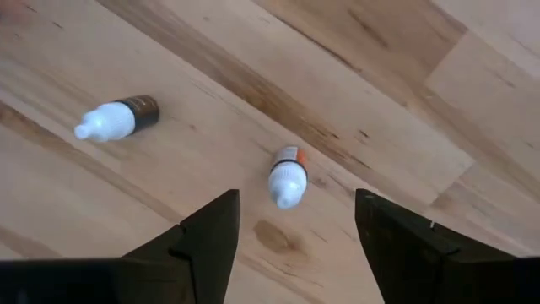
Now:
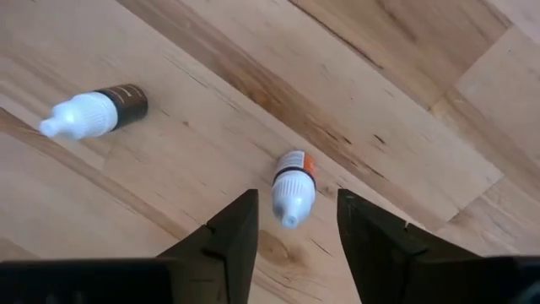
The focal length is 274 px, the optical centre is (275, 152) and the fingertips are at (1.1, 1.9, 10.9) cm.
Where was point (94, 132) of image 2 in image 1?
[116, 135]
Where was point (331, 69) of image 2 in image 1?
[316, 74]
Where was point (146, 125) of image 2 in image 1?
[158, 130]
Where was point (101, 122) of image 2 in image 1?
[122, 126]
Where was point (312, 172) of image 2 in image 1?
[304, 164]
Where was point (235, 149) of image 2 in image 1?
[236, 148]
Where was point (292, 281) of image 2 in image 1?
[293, 268]
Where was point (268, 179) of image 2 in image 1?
[266, 173]
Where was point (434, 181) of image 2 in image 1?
[415, 169]
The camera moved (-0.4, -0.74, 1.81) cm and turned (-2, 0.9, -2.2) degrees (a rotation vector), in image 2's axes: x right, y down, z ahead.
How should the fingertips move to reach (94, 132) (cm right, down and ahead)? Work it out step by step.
Same point in image 1: (116, 135)
Lens distortion: small
Without the rotation = (116, 135) rotated by (2, -0.9, 2.2) degrees = (111, 119)
Parallax in x = 111 − 94 = 17 px
Pixels from centre = 111 − 275 = -164 px
Depth = (focal length × move right − pixels from centre × move ahead) ÷ parallax = (274 × (-0.4) − (-164) × 1.81) ÷ 17 = (-109.6 − (-296.84)) ÷ 17 = 187.24 ÷ 17 = 11.0 cm
Right of the camera = (x − centre x) × depth ÷ focal length = (94 − 275) × 11.0 ÷ 274 = -7.3 cm
Down from the camera = (y − centre y) × depth ÷ focal length = (132 − 152) × 11.0 ÷ 274 = -0.8 cm
Offset = (right, down, depth) − fingertips = (-7.3, -0.8, 11.0) − (1.1, 1.9, 10.9) = (-8.4, -2.7, 0.1) cm
Would the fingertips close on that exact spot? no
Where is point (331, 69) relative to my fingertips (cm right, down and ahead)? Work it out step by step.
Same point in image 1: (316, 74)
Lens distortion: small
Without the rotation = (316, 74) rotated by (2, -0.9, 2.2) degrees = (315, 65)
Parallax in x = 315 − 331 = -16 px
Pixels from centre = 315 − 275 = 40 px
Depth = (focal length × move right − pixels from centre × move ahead) ÷ parallax = (274 × (-0.4) − 40 × 1.81) ÷ (-16) = (-109.6 − 72.4) ÷ (-16) = -182 ÷ (-16) = 11.4 cm
Right of the camera = (x − centre x) × depth ÷ focal length = (331 − 275) × 11.4 ÷ 274 = 2.3 cm
Down from the camera = (y − centre y) × depth ÷ focal length = (69 − 152) × 11.4 ÷ 274 = -3.5 cm
Offset = (right, down, depth) − fingertips = (2.3, -3.5, 11.4) − (1.1, 1.9, 10.9) = (1.2, -5.4, 0.5) cm
Would the fingertips close on that exact spot? no
